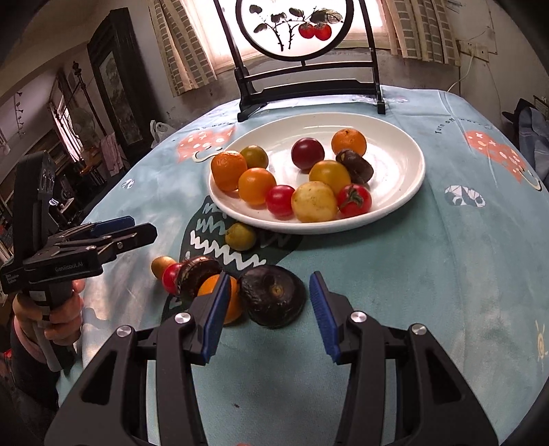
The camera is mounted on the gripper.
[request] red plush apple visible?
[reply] No
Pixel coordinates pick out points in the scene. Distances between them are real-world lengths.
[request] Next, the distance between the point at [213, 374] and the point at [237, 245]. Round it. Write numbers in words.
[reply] Eleven centimetres
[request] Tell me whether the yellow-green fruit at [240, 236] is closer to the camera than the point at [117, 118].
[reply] Yes
